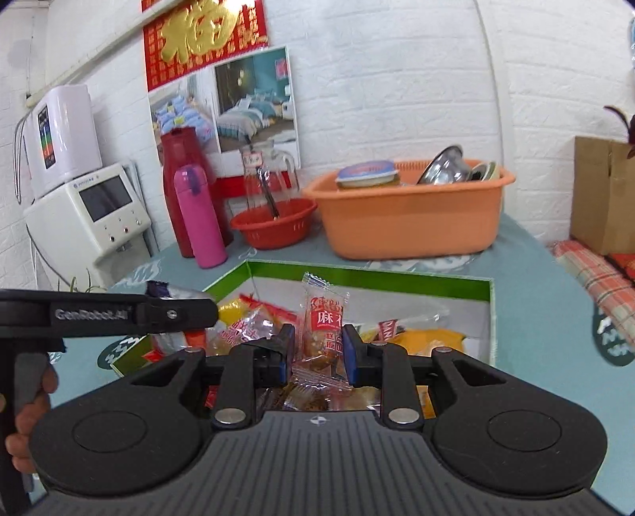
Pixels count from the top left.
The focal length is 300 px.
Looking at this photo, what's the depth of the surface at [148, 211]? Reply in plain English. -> It's roughly 77.4 cm from the lens.
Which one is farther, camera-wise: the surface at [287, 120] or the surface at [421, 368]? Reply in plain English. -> The surface at [287, 120] is further.
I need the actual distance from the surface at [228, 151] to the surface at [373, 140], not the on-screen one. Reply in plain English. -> roughly 33.0 cm
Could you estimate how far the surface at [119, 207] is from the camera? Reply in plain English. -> Close to 66.7 cm.
